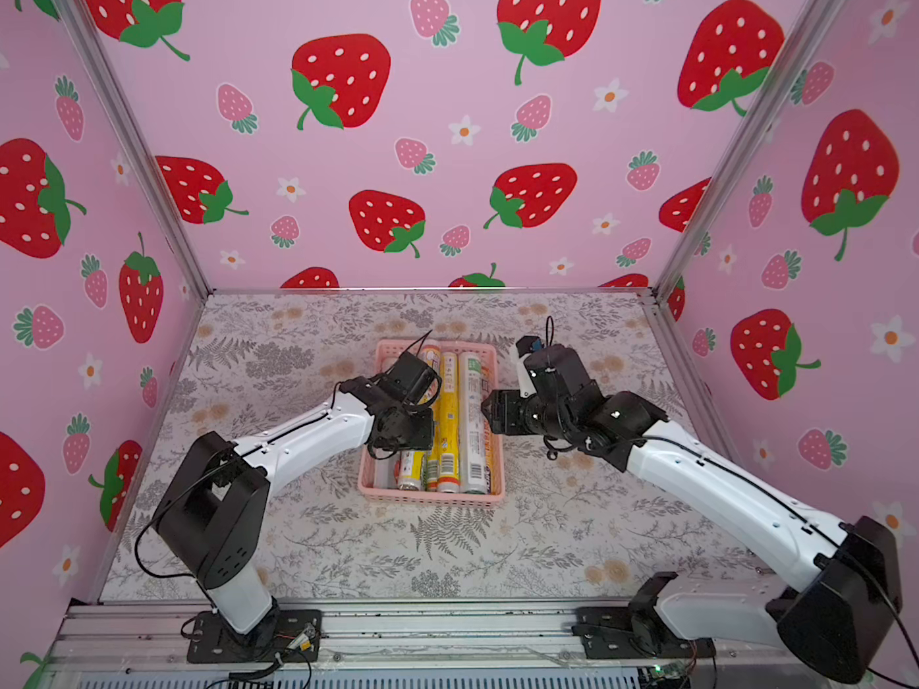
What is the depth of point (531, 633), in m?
0.768
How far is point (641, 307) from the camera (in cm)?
121.7
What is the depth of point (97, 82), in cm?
83.9
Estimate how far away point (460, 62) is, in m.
0.857
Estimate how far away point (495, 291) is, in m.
1.248
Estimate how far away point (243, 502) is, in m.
0.445
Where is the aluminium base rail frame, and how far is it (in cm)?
(528, 651), 74.2 cm
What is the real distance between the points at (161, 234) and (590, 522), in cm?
106.9
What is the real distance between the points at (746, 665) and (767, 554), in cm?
44.5
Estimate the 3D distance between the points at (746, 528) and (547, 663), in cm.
43.3
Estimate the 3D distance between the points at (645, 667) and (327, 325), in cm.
88.9
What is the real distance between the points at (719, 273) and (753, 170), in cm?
21.3
